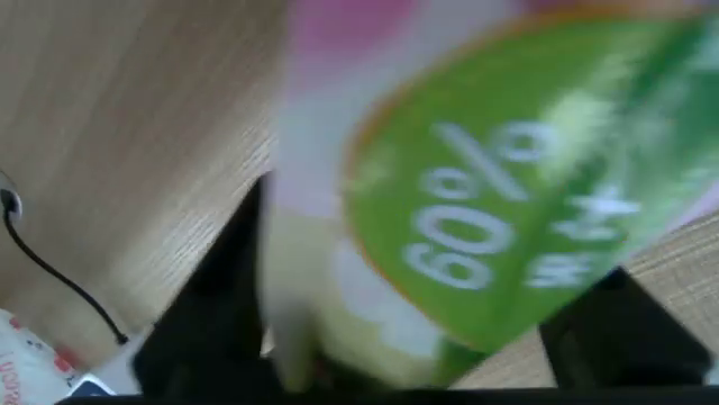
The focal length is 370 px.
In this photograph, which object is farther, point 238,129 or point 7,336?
point 7,336

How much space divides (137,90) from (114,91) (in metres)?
0.027

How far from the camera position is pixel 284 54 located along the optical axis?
0.227 metres

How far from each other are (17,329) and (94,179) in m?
0.225

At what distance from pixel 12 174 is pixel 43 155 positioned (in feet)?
0.206

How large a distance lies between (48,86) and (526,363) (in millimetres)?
432

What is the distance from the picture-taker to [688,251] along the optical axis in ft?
0.586

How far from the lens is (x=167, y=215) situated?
29.9 cm

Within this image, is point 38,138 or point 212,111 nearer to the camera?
point 212,111

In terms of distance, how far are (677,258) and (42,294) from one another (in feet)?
1.835

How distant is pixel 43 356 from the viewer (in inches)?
15.42

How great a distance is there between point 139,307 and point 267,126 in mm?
230

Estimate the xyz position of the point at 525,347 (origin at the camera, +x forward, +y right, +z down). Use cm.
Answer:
(21.8, 10.0, 8.8)

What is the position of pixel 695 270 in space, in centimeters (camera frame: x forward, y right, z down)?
(17.9, 16.6, 3.5)

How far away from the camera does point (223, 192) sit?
272 mm

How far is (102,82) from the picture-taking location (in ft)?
0.953

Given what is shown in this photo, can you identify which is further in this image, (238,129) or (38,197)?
(38,197)

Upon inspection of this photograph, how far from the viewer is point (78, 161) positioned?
325 mm

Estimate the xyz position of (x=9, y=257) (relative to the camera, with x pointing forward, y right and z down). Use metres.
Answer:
(0.410, -0.396, 0.065)

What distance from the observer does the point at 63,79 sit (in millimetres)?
306

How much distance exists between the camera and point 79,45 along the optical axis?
0.952ft
